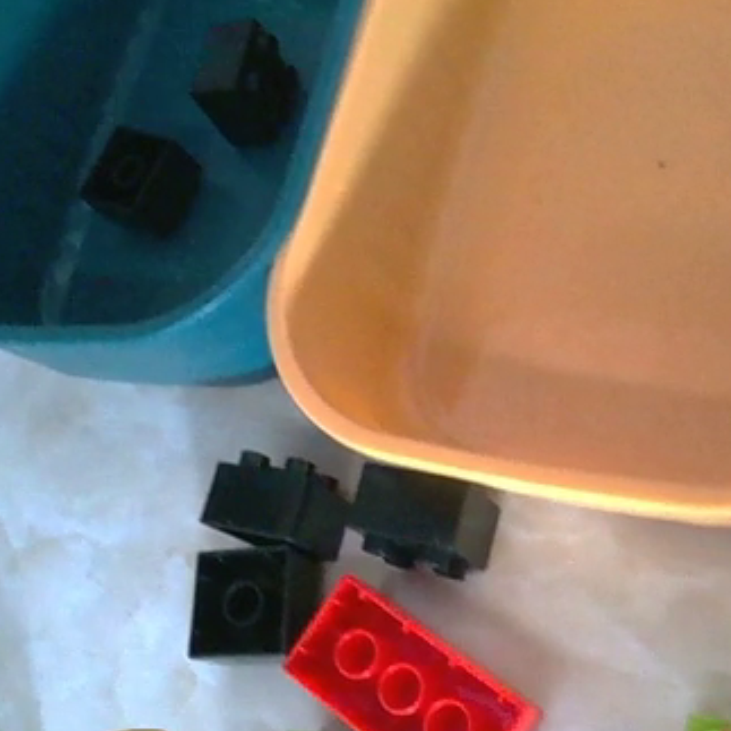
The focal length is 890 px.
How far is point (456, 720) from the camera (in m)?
0.23
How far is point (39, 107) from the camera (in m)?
0.34
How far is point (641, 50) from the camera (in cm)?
29.5
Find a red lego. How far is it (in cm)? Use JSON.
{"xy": [451, 725], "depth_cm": 22.8}
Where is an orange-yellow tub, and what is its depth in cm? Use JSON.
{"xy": [632, 250], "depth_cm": 27.3}
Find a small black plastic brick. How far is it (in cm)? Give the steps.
Position in the image: (145, 182)
Edges: (100, 159), (191, 204)
Size in pixels = sqrt((191 - 100)^2 + (204 - 159)^2) = 102 px
Actual size: about 3.8 cm
Distance = focal length * actual size / size in pixels = 890 * 3.8 / 102 = 33.2 cm
